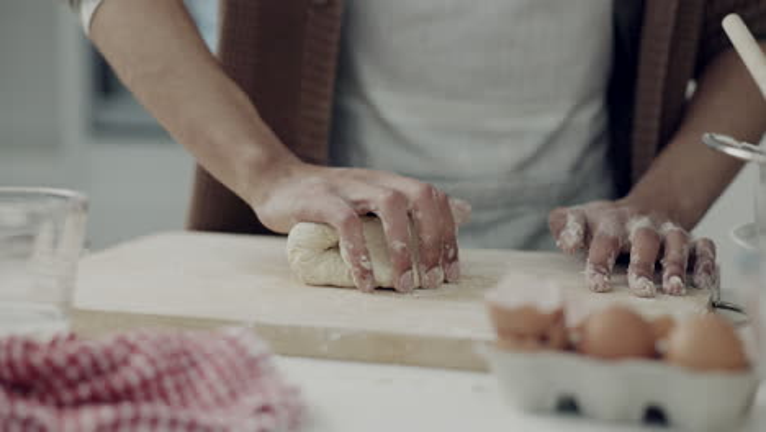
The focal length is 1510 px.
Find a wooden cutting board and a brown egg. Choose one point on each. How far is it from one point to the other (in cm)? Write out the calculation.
Wooden cutting board: at (313, 311), depth ≈ 112.5 cm
Brown egg: at (706, 344), depth ≈ 86.8 cm
Offset across the image ≈ 23.8 cm
Depth offset = 112.5 − 86.8 = 25.7 cm
Total distance = √(offset across the image² + depth offset²) = √(23.8² + 25.7²) = 35.0 cm
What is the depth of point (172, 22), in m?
1.39
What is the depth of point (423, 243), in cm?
122.7
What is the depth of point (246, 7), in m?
1.45
